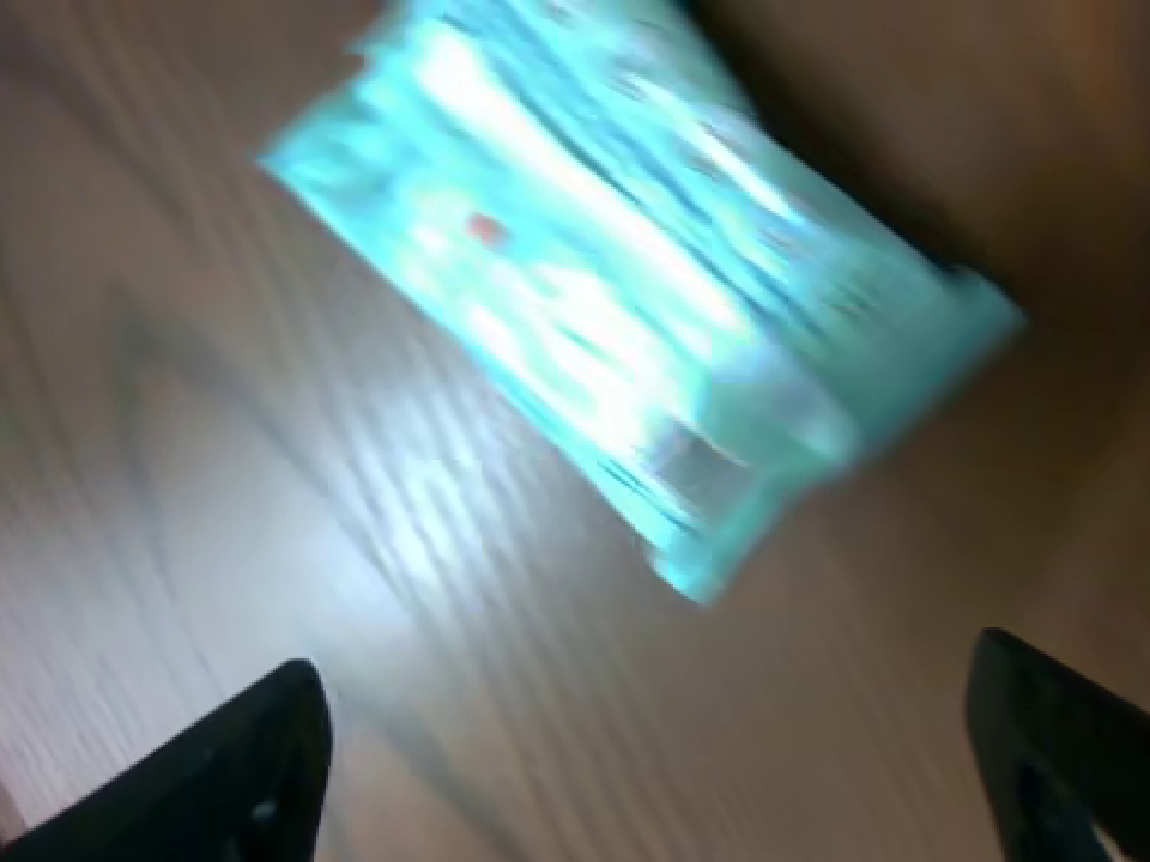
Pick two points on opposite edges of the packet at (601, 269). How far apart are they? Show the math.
Physical size ~ 7.9 cm
Endpoints: (492, 375), (784, 92)
Size in pixels = sqrt((784 - 492)**2 + (375 - 92)**2) = 407 px
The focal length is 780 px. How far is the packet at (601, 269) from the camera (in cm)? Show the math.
Depth = focal length * physical size / size in pixels = 780 * 7.9 / 407 = 15.1 cm
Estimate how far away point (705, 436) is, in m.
0.146
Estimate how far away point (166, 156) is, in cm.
19.0
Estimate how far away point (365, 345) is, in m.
0.187
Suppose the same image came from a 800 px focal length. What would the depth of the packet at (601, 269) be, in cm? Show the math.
Depth = focal length * physical size / size in pixels = 800 * 7.9 / 407 = 15.5 cm
